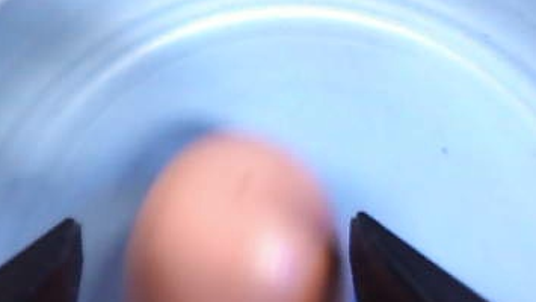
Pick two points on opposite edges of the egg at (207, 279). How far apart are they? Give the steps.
Real size ≈ 3.8 cm
Edges: (126, 279), (338, 279)
Apparent size = 338 - 126 = 212 px
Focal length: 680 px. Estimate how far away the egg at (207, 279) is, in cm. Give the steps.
Distance = focal length × real size / apparent size = 680 × 3.8 / 212 = 12.2 cm
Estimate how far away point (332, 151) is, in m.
0.167
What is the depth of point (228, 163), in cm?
12.3
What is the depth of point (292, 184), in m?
0.123
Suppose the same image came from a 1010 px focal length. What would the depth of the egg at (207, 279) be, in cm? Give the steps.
Distance = focal length × real size / apparent size = 1010 × 3.8 / 212 = 18.1 cm
